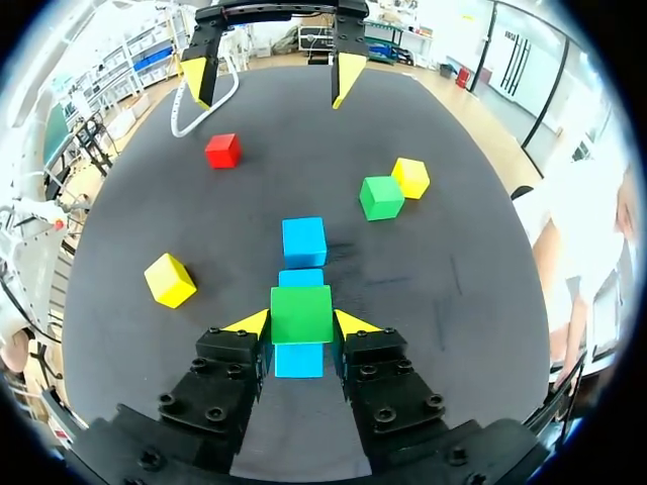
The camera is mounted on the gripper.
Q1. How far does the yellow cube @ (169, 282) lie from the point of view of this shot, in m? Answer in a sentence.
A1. The yellow cube @ (169, 282) appears at a camera distance of 0.135 metres.

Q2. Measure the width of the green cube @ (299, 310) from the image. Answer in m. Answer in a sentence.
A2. The breadth of the green cube @ (299, 310) is about 0.028 metres.

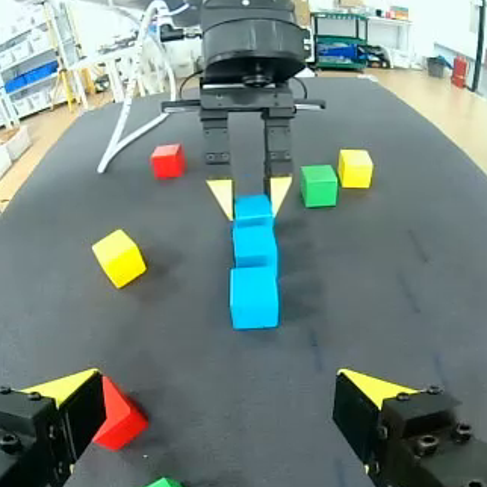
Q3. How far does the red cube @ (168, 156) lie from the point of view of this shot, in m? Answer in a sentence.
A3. The red cube @ (168, 156) appears at a camera distance of 0.346 metres.

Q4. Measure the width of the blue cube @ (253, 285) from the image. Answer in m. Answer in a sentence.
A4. The breadth of the blue cube @ (253, 285) is about 0.029 metres.

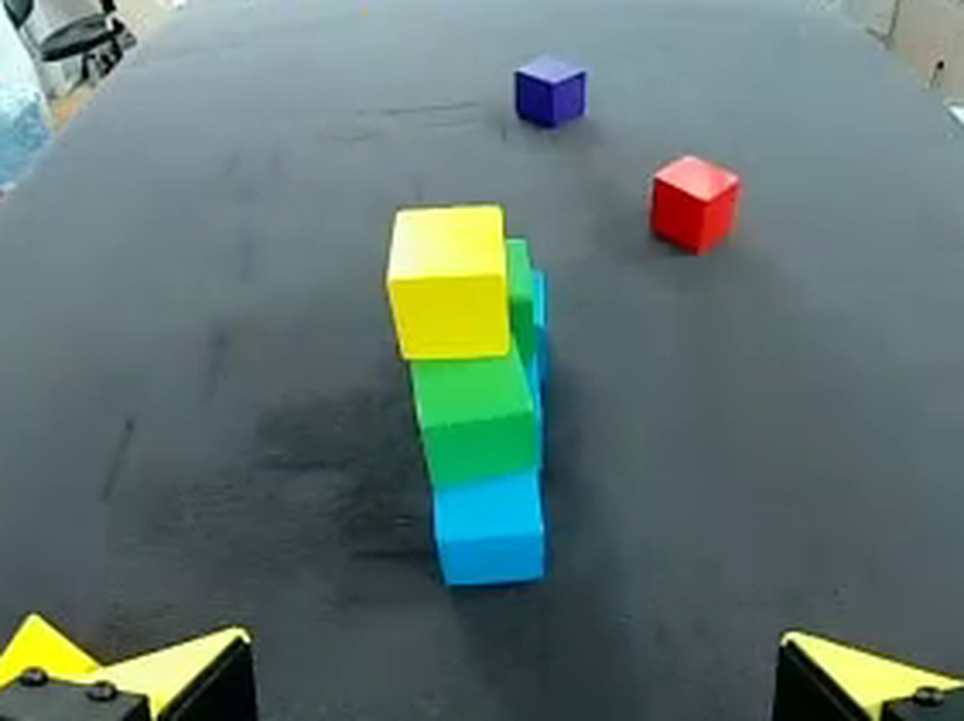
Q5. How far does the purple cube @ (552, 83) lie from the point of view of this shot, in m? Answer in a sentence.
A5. The purple cube @ (552, 83) appears at a camera distance of 0.387 metres.

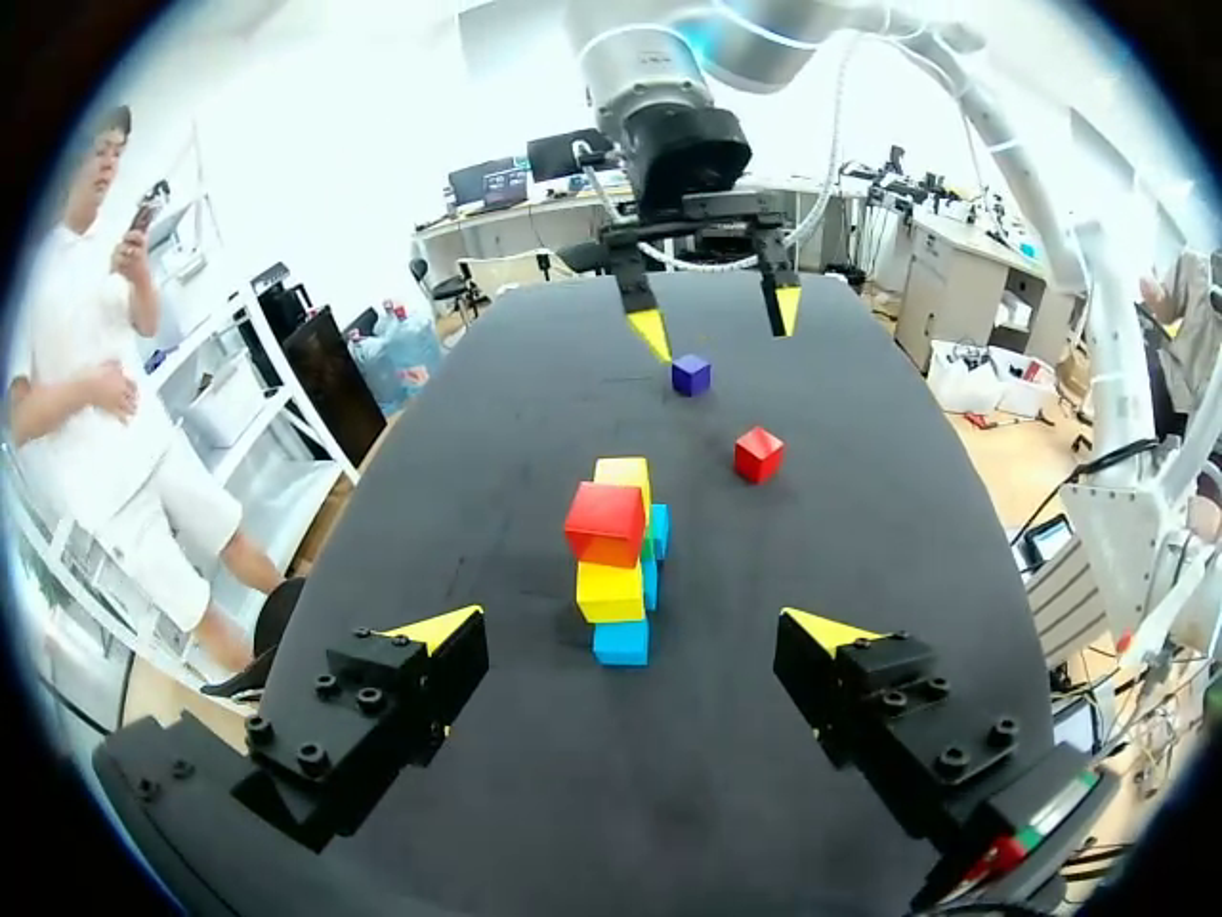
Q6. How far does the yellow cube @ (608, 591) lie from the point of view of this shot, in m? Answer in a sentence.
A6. The yellow cube @ (608, 591) appears at a camera distance of 0.187 metres.

